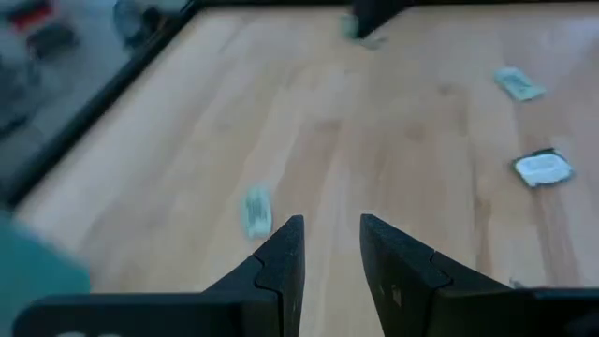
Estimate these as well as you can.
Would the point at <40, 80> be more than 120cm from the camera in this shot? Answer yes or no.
Yes
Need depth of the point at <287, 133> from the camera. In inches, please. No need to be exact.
About 14in
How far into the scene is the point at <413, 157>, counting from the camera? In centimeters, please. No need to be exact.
About 31cm
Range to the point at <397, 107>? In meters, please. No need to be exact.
About 0.36m
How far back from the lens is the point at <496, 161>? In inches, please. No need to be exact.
About 12in
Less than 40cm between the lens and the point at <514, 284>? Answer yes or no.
Yes
